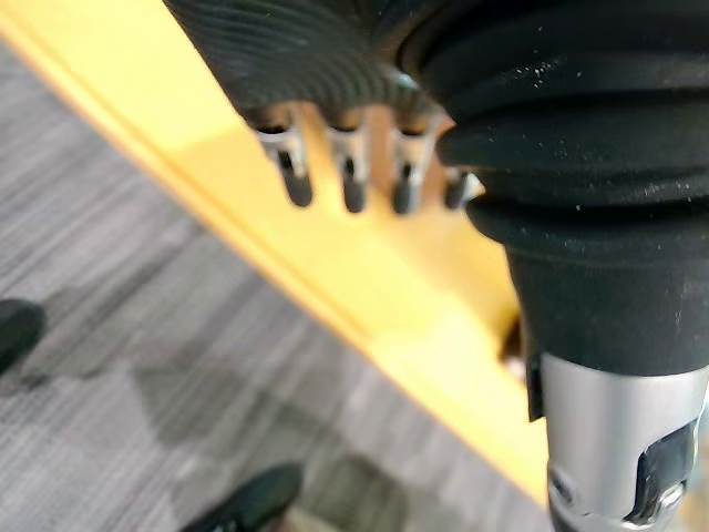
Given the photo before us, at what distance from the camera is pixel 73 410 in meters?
0.436

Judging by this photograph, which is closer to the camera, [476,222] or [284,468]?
[476,222]

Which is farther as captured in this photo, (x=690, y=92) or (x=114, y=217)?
(x=114, y=217)

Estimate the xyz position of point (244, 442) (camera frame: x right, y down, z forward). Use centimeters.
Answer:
(-18.7, 26.1, 52.8)

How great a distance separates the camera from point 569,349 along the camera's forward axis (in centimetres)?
7.2

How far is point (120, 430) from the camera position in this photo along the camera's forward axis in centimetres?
45.7

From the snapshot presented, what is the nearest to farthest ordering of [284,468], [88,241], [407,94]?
[407,94]
[88,241]
[284,468]

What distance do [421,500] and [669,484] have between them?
0.720 meters

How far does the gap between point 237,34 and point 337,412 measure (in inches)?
23.99

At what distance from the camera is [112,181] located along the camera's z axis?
483 mm

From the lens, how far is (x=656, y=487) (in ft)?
0.235

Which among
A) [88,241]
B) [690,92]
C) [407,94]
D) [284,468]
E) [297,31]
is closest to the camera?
[690,92]

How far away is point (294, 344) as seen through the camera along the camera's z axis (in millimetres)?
581

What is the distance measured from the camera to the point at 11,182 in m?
0.430

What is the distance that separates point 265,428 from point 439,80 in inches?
22.93

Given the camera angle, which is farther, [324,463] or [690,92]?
[324,463]

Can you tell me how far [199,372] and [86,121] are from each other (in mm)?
394

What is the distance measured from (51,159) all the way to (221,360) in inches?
14.13

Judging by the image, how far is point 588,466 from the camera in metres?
0.078

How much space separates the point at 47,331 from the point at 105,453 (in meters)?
0.177

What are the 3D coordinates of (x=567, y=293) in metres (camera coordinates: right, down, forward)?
(0.041, 0.003, 0.068)

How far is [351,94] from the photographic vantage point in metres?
0.092

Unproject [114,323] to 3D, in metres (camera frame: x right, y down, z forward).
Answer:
(-0.346, 0.065, 0.467)
